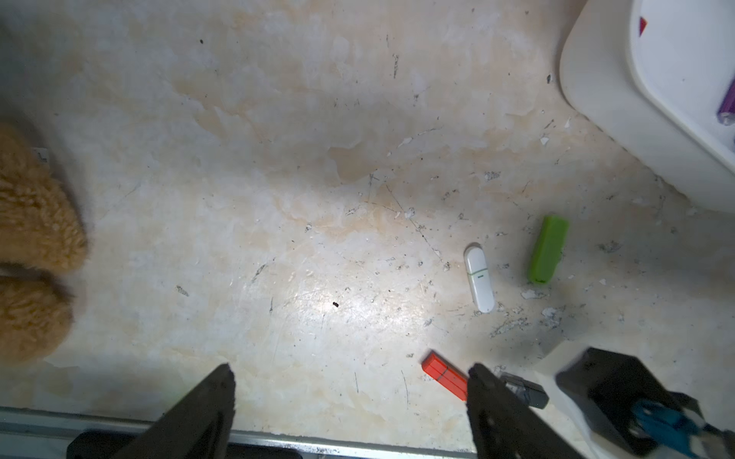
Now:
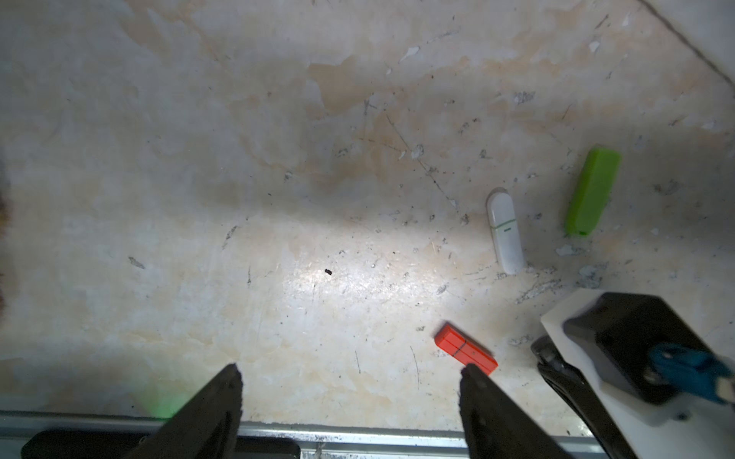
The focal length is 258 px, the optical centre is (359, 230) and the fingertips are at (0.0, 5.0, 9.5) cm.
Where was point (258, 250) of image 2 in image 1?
[280, 285]
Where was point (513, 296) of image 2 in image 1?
[487, 330]
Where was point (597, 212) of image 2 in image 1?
[552, 265]
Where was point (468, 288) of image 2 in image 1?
[450, 322]
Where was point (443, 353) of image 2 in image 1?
[428, 377]
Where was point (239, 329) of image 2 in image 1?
[259, 349]
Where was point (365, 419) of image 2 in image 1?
[360, 434]
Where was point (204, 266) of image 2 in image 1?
[235, 295]
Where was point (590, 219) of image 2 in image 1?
[547, 270]
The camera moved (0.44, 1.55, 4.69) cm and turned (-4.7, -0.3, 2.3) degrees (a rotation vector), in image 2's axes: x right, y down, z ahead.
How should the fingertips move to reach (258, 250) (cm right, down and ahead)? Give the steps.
In image 1: (280, 285)
Lens distortion: small
Corrected for the turn = (280, 285) rotated by (4.7, 0.3, -2.3) degrees = (284, 266)
Shift in x = 284 - 258 = 26 px
Pixels from centre = 284 - 359 = -75 px
Depth = (focal length * move right - pixels from centre * move ahead) / shift = (258 * 0.44 - (-75) * 4.69) / 26 = (113.52 - (-351.75)) / 26 = 465.27 / 26 = 17.9 cm
Right of the camera = (x - centre x) * depth / focal length = (258 - 359) * 17.9 / 258 = -7.0 cm
Down from the camera = (y - centre y) * depth / focal length = (250 - 230) * 17.9 / 258 = 1.4 cm
Offset = (right, down, depth) - fingertips = (-7.0, 1.4, 17.9) - (0.0, 5.0, 9.5) = (-7.0, -3.6, 8.4) cm
Between the fingers? no
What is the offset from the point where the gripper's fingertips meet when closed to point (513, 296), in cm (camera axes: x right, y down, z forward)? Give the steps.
In image 1: (487, 330)
Lens distortion: small
Corrected for the turn = (487, 330) rotated by (4.7, 0.3, -2.3) degrees = (489, 302)
Shift in x = 489 - 513 = -24 px
Pixels from centre = 489 - 359 = 130 px
Depth = (focal length * move right - pixels from centre * move ahead) / shift = (258 * 0.44 - 130 * 4.69) / (-24) = (113.52 - 609.7) / (-24) = -496.18 / (-24) = 20.7 cm
Right of the camera ~ 12.4 cm
Down from the camera ~ 5.0 cm
Offset = (right, down, depth) - fingertips = (12.4, 5.0, 20.7) - (0.0, 5.0, 9.5) = (12.4, 0.0, 11.2) cm
Between the fingers? no
